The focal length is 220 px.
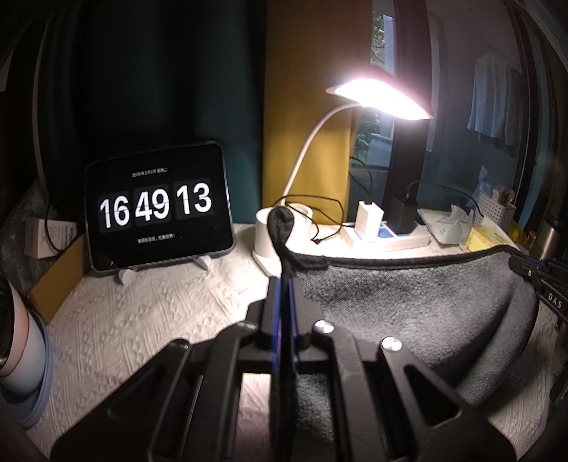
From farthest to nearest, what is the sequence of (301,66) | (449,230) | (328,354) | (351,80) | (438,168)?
(438,168) > (449,230) > (301,66) > (351,80) > (328,354)

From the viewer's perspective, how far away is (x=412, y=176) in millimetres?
483

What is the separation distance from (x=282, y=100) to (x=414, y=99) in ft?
0.645

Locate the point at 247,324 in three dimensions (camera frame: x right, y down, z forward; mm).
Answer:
(-13, 37, 77)

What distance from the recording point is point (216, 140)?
330mm

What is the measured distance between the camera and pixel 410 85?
37.4 cm

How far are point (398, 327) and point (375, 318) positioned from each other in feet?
0.058

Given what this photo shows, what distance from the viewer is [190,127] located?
1.025 ft

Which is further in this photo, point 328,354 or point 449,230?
point 449,230

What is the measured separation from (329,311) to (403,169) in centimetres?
50.1

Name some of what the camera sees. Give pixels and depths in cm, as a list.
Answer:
- towel (408, 302): 12.3 cm

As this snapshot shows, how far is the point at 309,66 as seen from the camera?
24.8 centimetres

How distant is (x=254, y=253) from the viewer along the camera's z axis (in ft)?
1.126

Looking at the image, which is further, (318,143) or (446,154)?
(446,154)

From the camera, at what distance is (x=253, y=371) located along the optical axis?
64mm

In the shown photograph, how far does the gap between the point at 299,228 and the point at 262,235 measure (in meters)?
0.057

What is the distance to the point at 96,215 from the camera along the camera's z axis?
0.820 feet

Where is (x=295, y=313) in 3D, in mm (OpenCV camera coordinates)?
(5, 34, 83)
